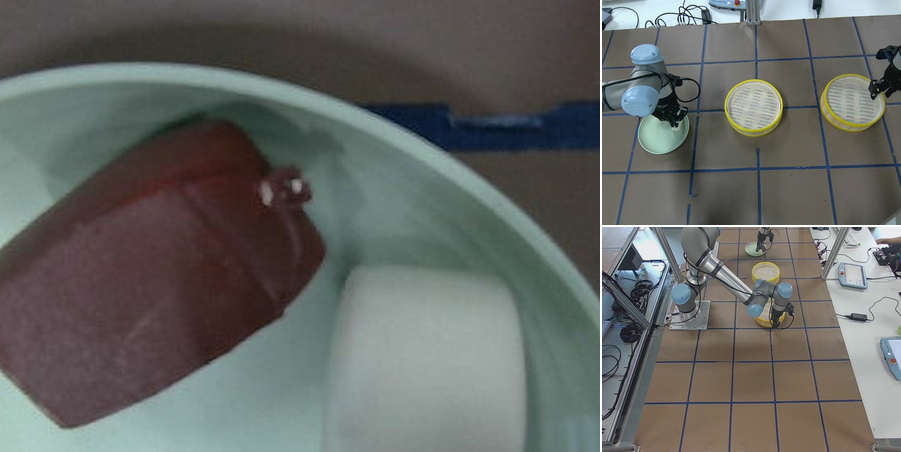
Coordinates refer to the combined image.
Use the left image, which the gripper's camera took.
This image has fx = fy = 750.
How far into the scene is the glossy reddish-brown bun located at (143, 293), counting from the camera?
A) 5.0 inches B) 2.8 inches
A)

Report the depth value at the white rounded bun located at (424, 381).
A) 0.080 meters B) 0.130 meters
B)

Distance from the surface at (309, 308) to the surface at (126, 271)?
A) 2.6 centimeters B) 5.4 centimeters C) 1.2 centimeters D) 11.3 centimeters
B)

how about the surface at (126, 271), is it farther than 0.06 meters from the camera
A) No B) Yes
B)

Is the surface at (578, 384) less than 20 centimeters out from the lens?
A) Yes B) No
A)

